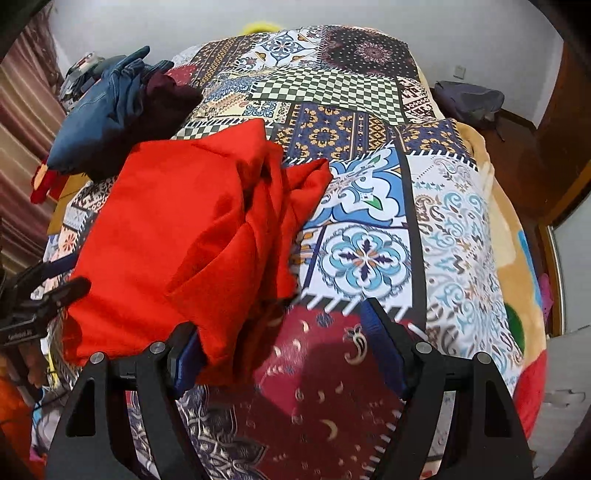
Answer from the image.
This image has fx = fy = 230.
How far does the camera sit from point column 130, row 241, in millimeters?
Approximately 167mm.
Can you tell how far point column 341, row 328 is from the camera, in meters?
Approximately 0.117m.
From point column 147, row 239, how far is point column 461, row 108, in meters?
Approximately 1.436m.
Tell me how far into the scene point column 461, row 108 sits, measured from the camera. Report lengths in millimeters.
Approximately 794mm.
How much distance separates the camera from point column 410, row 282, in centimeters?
Approximately 12.6cm.
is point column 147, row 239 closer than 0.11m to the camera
No.
